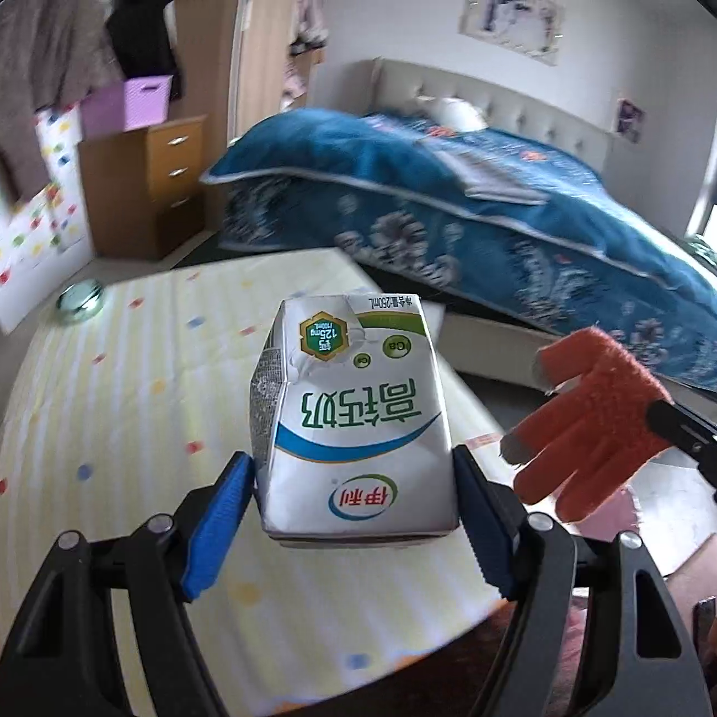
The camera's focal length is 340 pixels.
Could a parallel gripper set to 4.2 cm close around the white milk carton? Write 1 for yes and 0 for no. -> 0
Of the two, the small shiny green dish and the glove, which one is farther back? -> the small shiny green dish
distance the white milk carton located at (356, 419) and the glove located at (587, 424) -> 12.8 cm
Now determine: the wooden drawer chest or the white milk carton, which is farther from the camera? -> the wooden drawer chest
